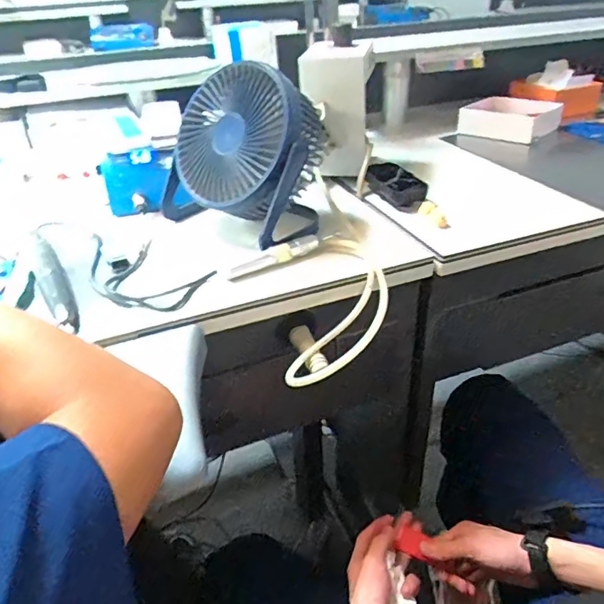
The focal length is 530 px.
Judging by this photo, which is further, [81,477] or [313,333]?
[313,333]

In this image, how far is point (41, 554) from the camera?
0.24m

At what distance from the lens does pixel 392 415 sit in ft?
2.97

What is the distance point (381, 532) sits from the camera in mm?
614

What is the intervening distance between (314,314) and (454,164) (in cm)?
42.1

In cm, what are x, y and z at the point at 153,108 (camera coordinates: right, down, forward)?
(-21.3, -27.8, 75.6)

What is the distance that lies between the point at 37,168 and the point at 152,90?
0.663ft

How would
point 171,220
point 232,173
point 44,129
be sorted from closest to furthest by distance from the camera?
point 232,173 < point 171,220 < point 44,129

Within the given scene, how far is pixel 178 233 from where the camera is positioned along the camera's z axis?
635 mm

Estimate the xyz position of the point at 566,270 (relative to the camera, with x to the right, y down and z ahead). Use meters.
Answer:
(0.357, -0.043, 0.710)

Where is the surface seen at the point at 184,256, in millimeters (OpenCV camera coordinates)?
(-134, -52, 601)

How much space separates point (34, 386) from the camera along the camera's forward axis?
0.31 meters

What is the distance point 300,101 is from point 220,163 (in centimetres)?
10.8

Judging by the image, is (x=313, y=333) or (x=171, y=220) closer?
(x=313, y=333)

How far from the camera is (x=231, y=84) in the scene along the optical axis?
0.58 m

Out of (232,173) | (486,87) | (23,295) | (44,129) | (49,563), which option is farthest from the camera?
(486,87)

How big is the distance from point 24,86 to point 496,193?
697 mm

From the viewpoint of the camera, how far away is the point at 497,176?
80.8cm

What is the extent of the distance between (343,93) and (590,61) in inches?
30.10

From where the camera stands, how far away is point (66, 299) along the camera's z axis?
0.49 meters

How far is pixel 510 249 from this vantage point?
60.4 cm

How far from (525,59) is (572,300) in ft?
1.86

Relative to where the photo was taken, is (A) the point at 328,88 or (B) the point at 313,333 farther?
(A) the point at 328,88
